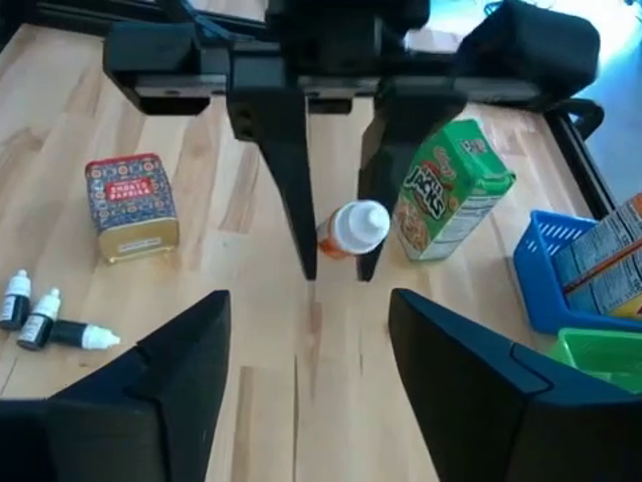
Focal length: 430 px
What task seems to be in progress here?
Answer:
A robot gripper seems to be picking up or moving a small white-capped bottle.
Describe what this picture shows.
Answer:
Black robot grippers are seen over a light wooden table with a spice tin, small bottles, a cereal box and plastic containers on it.
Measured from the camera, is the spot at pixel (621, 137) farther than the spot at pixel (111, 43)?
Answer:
yes
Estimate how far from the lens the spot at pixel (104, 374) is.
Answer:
6.3 centimeters
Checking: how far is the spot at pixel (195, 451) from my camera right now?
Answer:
7.6 centimeters
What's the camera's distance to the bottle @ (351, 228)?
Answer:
14.6 centimeters
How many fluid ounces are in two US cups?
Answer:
16 fluid ounces
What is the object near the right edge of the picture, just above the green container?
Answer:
A blue plastic basket
